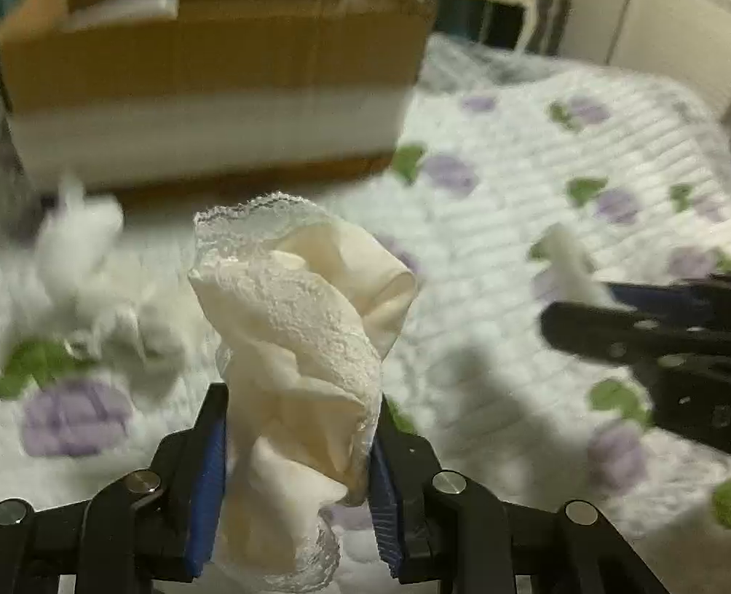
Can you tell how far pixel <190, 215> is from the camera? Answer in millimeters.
207 mm
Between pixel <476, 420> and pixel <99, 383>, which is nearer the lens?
Pixel <99, 383>
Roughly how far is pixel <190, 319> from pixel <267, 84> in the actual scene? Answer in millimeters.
106 mm
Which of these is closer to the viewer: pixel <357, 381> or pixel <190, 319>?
Pixel <357, 381>
